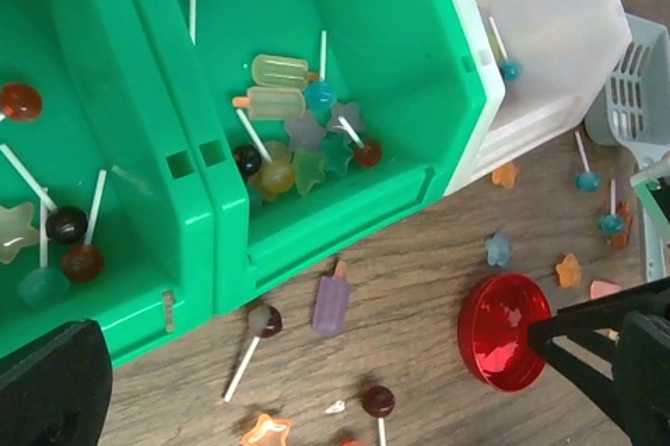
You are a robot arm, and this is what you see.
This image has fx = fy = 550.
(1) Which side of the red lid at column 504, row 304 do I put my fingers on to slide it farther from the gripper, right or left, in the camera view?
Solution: left
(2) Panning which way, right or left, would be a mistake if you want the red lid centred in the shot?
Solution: left
